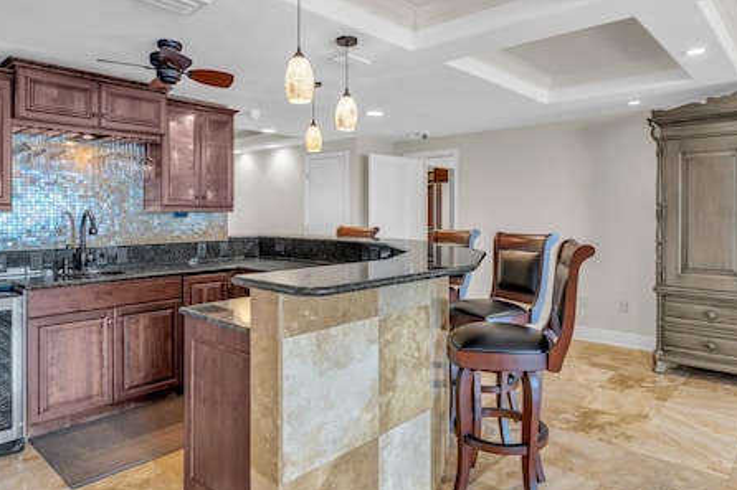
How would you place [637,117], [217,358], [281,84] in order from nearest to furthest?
[217,358] → [281,84] → [637,117]

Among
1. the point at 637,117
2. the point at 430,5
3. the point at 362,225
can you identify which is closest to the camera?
the point at 430,5

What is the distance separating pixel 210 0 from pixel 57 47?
128 cm

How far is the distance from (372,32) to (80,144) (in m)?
2.45

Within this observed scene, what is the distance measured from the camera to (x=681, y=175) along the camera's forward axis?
3962mm

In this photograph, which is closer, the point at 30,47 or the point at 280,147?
the point at 30,47

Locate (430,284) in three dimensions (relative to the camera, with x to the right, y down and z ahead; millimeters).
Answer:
(270, 168, 2219)

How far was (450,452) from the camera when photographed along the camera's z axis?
2847 millimetres

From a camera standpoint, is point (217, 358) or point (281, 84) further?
point (281, 84)

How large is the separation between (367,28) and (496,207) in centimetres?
349

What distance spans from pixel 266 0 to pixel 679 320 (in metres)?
3.85

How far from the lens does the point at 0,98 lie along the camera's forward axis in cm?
315

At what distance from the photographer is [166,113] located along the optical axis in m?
3.87

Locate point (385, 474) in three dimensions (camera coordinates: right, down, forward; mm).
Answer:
(69, 885, 2024)

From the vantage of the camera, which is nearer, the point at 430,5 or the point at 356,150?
the point at 430,5

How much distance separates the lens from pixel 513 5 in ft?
8.31

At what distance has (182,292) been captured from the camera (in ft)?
11.9

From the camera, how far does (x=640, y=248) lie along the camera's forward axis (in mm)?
4798

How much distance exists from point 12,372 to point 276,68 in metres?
2.36

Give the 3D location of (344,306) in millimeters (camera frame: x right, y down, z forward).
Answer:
(-83, 212, 1809)

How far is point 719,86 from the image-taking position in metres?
3.89

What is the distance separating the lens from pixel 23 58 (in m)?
3.16

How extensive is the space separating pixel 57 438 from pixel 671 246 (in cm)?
448
